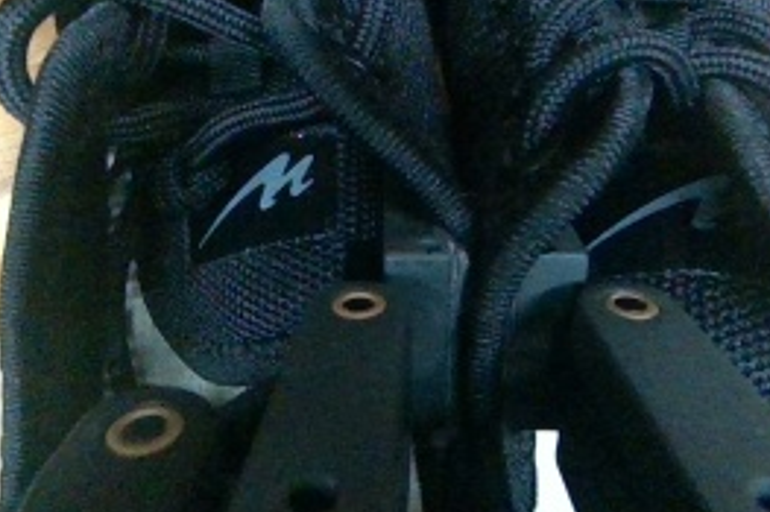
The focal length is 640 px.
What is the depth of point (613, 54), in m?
0.088
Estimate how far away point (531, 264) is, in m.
0.082
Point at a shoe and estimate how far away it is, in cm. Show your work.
Position in the image: (232, 106)
Edge pixels: (17, 183), (453, 177)
Apparent size = √((453 - 17)² + (183 - 177)²) = 436 px
True size ≈ 6.0 cm
Depth = focal length × true size / apparent size = 640 × 6.0 / 436 = 8.8 cm
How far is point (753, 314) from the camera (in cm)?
8.4
